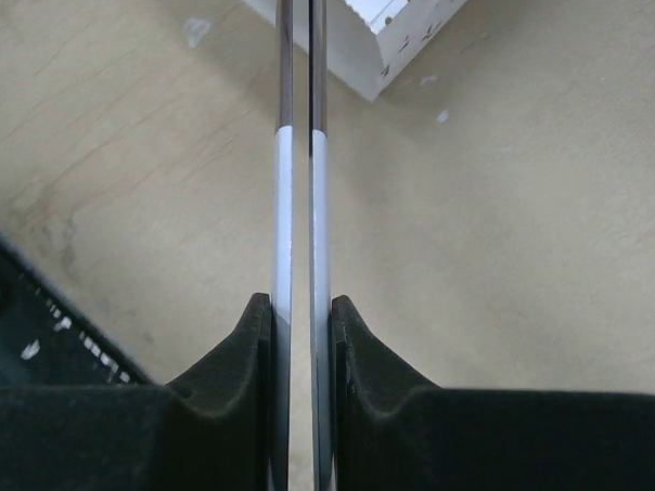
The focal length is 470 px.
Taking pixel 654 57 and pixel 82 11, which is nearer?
pixel 654 57

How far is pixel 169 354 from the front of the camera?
28.2cm

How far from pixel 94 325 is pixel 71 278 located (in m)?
0.03

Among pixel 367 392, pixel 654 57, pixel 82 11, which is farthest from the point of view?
pixel 82 11

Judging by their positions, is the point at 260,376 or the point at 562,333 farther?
the point at 562,333

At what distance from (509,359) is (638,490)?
24.5 cm

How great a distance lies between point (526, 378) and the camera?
0.26 metres

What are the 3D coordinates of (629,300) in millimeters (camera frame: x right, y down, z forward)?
(159, 29, 249)

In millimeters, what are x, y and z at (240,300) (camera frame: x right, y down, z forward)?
(-52, 33, 276)

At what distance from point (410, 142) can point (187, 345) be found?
0.18 m

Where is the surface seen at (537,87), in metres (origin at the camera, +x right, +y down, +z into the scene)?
(0.110, -0.083, 0.251)

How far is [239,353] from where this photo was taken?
3.73 inches

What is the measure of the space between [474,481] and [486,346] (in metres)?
0.24

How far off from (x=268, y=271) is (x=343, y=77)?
0.12 metres

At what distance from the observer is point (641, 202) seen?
24.7 cm

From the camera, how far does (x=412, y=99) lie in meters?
0.26

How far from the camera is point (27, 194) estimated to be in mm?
289

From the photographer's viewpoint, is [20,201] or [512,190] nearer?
[512,190]

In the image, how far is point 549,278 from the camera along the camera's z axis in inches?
10.00

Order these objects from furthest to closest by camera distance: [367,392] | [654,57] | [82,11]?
[82,11] > [654,57] > [367,392]

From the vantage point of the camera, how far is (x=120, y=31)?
10.93 inches

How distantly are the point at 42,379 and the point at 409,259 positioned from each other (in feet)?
0.79

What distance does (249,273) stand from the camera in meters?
0.27
